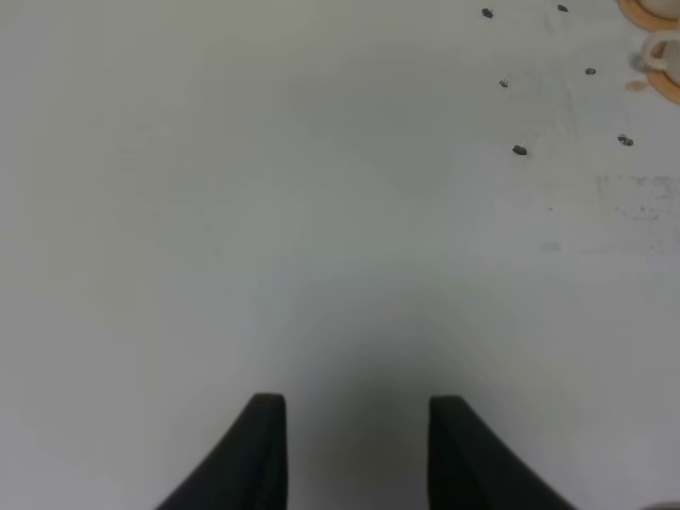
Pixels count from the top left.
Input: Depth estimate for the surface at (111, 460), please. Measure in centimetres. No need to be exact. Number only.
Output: 30
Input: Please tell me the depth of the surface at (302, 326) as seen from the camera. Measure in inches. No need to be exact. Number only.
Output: 13
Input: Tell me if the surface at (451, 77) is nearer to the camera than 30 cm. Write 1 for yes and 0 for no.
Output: 0
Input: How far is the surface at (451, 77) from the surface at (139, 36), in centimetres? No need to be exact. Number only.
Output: 22
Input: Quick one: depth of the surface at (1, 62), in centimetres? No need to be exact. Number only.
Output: 43
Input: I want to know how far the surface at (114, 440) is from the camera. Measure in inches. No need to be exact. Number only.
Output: 12
